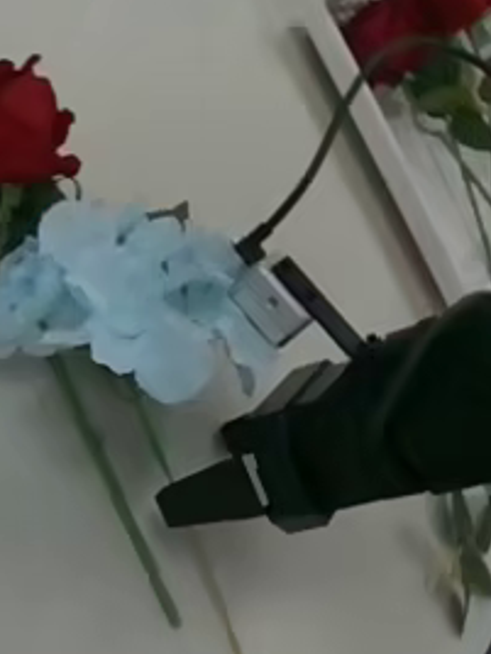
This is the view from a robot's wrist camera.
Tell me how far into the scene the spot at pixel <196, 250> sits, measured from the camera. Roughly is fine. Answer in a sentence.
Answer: In camera coordinates, the spot at pixel <196, 250> has a depth of 19 inches.
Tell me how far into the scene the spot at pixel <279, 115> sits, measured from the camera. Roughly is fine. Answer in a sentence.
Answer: In camera coordinates, the spot at pixel <279, 115> has a depth of 31 inches.
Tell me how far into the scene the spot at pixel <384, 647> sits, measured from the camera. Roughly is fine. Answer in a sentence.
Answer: In camera coordinates, the spot at pixel <384, 647> has a depth of 26 inches.
